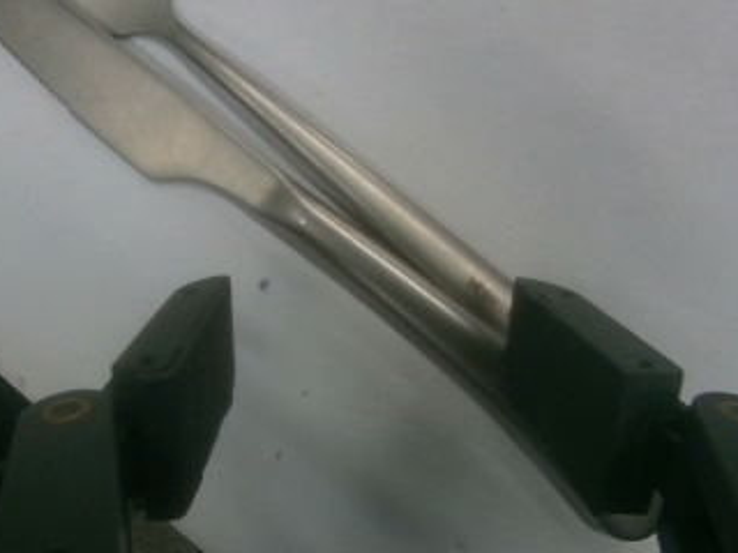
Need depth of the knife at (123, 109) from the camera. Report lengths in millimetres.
115

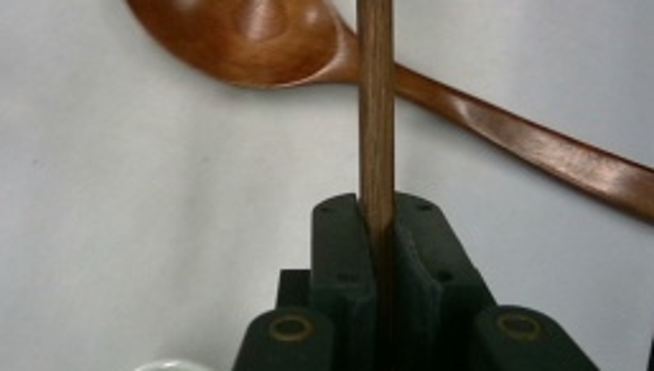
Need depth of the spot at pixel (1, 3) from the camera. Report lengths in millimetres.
171

